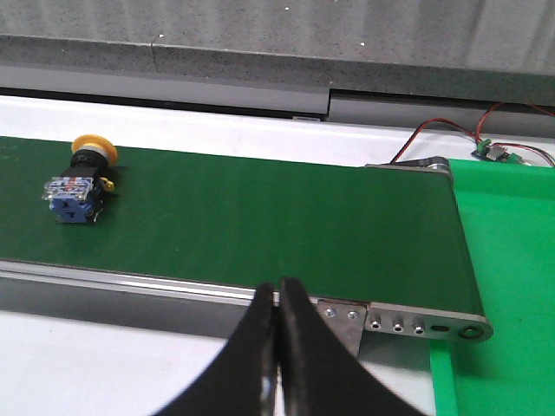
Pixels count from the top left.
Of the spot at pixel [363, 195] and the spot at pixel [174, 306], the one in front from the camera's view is the spot at pixel [174, 306].
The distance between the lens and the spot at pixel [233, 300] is 0.300 m.
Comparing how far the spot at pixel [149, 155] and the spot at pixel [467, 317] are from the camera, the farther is the spot at pixel [149, 155].
